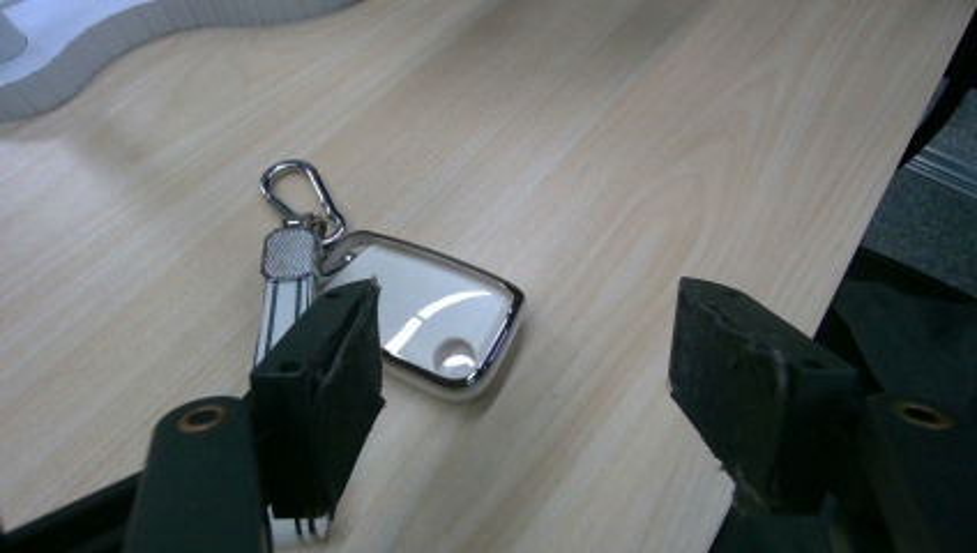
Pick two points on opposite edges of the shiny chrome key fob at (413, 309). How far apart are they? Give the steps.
Actual size ≈ 3.9 cm
Endpoints: (389, 366), (437, 254)
Size in the image = √((437 - 389)² + (366 - 254)²) = 122 px
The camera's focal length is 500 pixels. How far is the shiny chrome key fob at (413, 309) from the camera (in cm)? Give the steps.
Depth = focal length × actual size / size in the image = 500 × 3.9 / 122 = 16.0 cm
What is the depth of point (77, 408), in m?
0.15
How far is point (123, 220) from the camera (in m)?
0.18
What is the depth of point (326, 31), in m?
0.24
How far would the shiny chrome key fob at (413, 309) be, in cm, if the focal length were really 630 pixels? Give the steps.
Depth = focal length × actual size / size in the image = 630 × 3.9 / 122 = 20.1 cm
